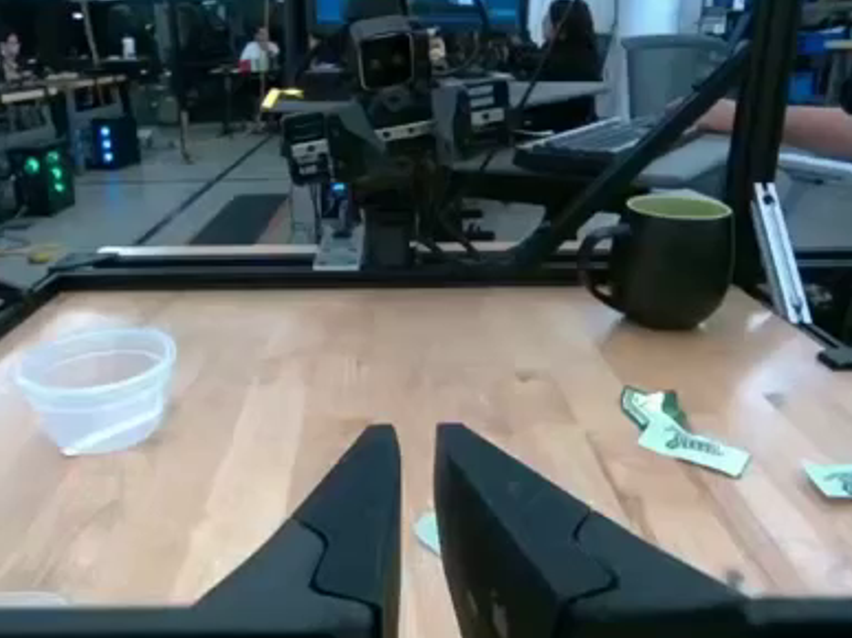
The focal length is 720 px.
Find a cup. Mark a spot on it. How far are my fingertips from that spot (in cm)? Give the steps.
Where the fingertips would meet: pixel (410, 447), depth ≈ 11.0 cm
Cup: pixel (674, 236), depth ≈ 58.5 cm
Ahead = object depth - fingertip depth = 58.5 - 11.0 = 47.5 cm
Right of the fingertips ≈ 26.2 cm
Down from the fingertips ≈ -9.0 cm
Straight-line distance = √(ahead² + right² + down²) = √(47.5² + 26.2² + (-9.0)²) = 55.0 cm
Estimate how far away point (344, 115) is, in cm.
54.9
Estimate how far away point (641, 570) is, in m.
0.062
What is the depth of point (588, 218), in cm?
72.3
